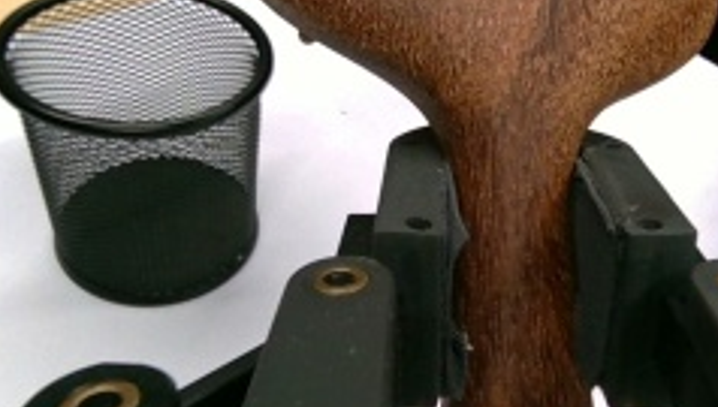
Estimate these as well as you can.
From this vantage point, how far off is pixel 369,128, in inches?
Around 15in.

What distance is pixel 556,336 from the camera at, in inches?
I'd say 3in.

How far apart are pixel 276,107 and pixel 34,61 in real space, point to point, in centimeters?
15cm

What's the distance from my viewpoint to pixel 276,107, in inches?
Close to 15in.

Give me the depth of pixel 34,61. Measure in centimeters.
I'd say 25cm.

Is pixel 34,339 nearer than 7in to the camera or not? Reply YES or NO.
NO

